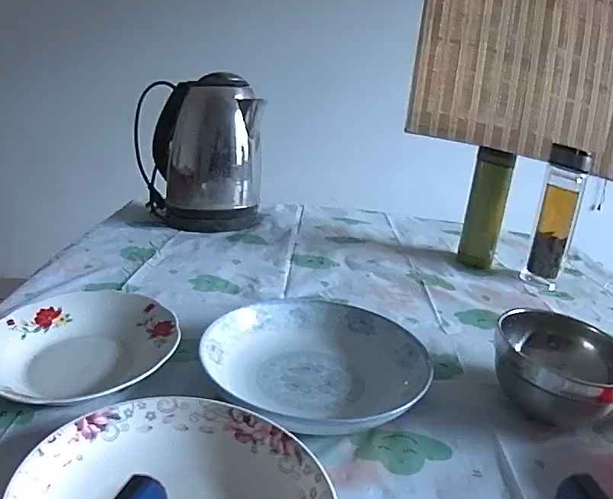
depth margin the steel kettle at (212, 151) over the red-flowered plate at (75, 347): 0.346 metres
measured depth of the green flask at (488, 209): 0.665 metres
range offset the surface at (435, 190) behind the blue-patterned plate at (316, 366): 1.640 metres
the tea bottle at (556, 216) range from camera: 0.619 metres
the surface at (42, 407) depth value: 0.291 metres
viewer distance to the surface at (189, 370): 0.352 metres
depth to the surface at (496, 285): 0.622 metres
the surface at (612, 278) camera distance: 0.750 metres
